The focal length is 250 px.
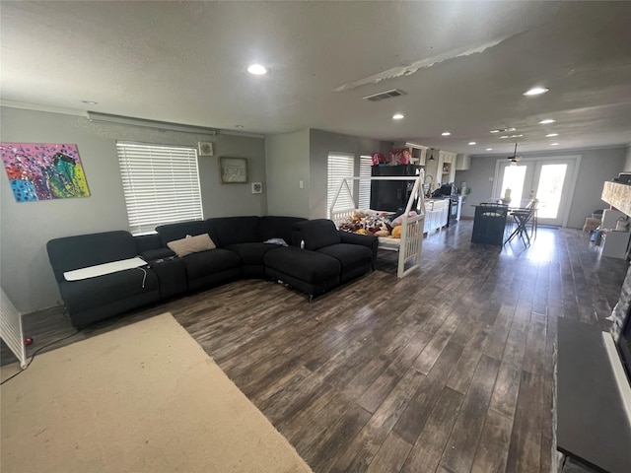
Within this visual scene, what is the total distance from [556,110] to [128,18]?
4267 millimetres

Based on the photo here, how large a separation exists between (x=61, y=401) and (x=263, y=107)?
3.15 m

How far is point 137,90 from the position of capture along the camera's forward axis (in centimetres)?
228

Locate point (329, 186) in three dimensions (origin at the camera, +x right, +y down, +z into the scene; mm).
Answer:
(287, -1000, 4953)

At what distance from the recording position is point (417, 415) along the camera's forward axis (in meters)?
1.62

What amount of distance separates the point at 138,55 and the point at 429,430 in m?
3.06

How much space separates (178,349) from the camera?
88.3 inches

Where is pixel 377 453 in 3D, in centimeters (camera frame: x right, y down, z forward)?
(35, 123, 139)

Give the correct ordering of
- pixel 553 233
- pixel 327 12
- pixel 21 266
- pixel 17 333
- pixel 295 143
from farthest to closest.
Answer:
pixel 553 233 > pixel 295 143 > pixel 21 266 > pixel 17 333 > pixel 327 12

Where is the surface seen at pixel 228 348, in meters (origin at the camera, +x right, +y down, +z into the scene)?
(-0.80, 1.03, 2.26)

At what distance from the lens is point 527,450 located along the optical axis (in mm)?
1397

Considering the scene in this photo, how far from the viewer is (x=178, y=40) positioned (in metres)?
1.47

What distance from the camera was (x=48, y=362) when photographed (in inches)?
83.0

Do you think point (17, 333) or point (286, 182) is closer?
point (17, 333)

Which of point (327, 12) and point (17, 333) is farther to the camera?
point (17, 333)

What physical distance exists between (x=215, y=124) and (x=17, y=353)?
133 inches

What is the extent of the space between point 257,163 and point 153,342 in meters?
3.59

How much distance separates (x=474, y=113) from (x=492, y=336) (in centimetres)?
270

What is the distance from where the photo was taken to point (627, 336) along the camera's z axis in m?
1.41

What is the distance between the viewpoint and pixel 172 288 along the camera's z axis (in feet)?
9.91

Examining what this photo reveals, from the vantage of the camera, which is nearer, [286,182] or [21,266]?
[21,266]

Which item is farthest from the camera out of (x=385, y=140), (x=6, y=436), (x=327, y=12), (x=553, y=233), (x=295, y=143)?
(x=553, y=233)

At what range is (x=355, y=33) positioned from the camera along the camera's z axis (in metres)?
1.37
